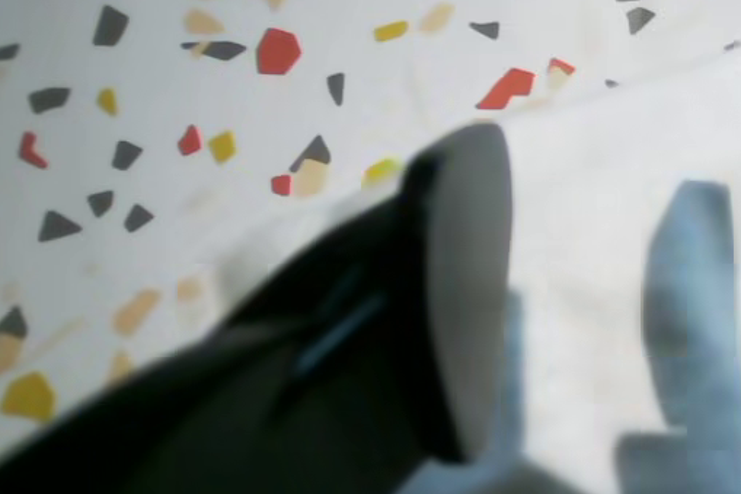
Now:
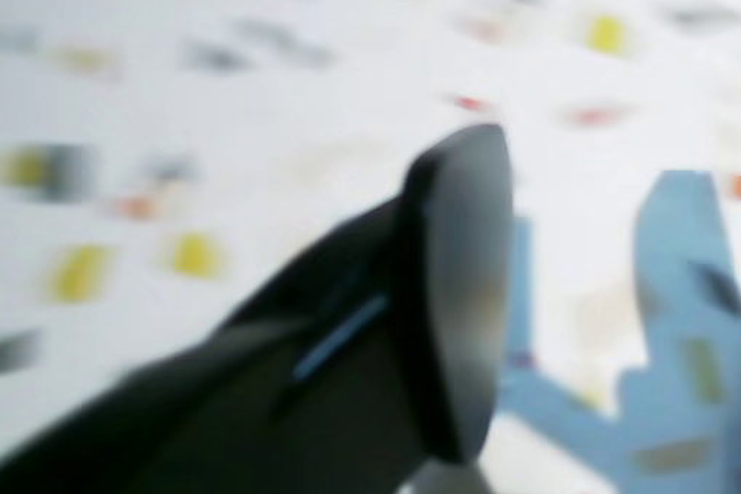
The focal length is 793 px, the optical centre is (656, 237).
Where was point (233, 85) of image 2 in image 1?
[73, 255]
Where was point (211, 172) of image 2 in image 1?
[53, 331]
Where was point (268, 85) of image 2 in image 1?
[103, 253]
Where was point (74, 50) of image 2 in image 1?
out of view
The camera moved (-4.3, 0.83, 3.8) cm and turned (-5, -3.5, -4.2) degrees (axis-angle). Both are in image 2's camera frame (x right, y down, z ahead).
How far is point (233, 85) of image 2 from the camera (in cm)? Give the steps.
Same point in image 1: (73, 255)
Lens distortion: small
With the camera's turn undone = (73, 255) rotated by (5, 3.5, 4.2) degrees = (145, 147)
Disparity in x = 145 − 233 = -88 px
Pixels from centre = 145 − 656 = -511 px
Depth = (focal length × move right − pixels from centre × move ahead) / disparity = (793 × (-4.3) − (-511) × 3.8) / (-88) = (-3409.9 − (-1941.8)) / (-88) = -1468.1 / (-88) = 16.7 cm
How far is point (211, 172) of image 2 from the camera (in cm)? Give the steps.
Same point in image 1: (53, 331)
Lens distortion: small
With the camera's turn undone = (53, 331) rotated by (5, 3.5, 4.2) degrees = (126, 218)
Disparity in x = 126 − 211 = -85 px
Pixels from centre = 126 − 656 = -530 px
Depth = (focal length × move right − pixels from centre × move ahead) / disparity = (793 × (-4.3) − (-530) × 3.8) / (-85) = (-3409.9 − (-2014)) / (-85) = -1395.9 / (-85) = 16.4 cm
